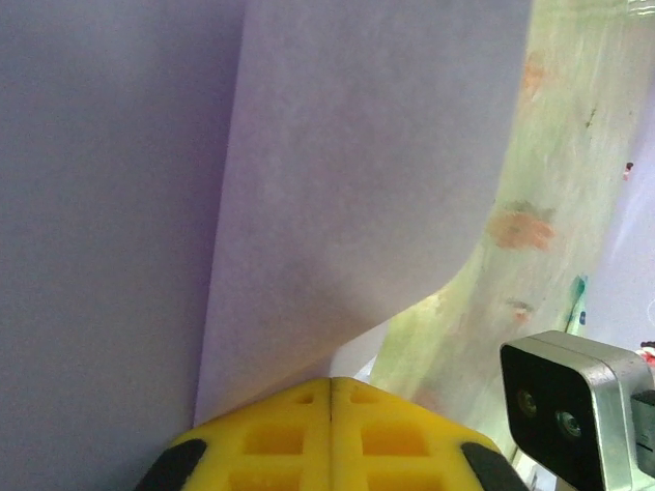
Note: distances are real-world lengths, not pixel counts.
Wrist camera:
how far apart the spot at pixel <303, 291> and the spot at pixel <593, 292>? Approx. 669 millimetres.
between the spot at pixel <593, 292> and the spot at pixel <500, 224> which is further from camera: The spot at pixel <593, 292>.
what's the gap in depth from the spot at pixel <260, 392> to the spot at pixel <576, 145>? Approx. 186 millimetres.
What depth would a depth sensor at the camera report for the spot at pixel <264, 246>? Approx. 71 millimetres.
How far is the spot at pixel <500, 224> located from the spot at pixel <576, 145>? Approx. 139 millimetres.
